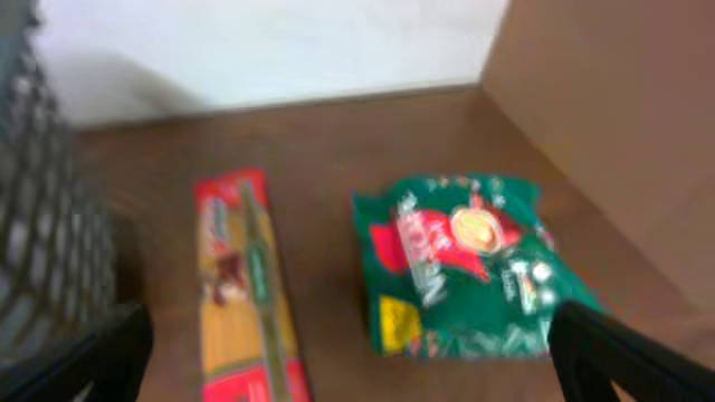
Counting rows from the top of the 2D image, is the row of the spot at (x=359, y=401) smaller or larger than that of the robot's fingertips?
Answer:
larger
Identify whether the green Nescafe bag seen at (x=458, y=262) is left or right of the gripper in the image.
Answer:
right
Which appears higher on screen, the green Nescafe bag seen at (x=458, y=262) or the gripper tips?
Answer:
the green Nescafe bag seen at (x=458, y=262)
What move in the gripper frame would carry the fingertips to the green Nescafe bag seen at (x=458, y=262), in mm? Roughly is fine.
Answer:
right: 100 millimeters, down: 132 millimeters and forward: 224 millimeters
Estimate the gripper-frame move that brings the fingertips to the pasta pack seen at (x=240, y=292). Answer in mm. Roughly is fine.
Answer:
left: 115 millimeters, down: 163 millimeters and forward: 218 millimeters
